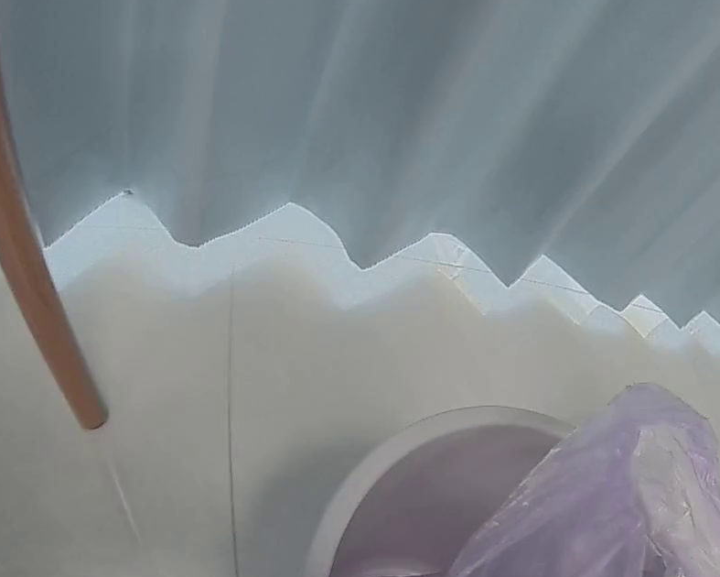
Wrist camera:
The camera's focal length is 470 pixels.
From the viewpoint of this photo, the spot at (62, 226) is 0.49 metres away.
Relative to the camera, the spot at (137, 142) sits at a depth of 0.51 metres.
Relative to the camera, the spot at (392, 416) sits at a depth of 0.49 metres.
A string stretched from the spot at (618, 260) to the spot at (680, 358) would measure 0.25 metres.
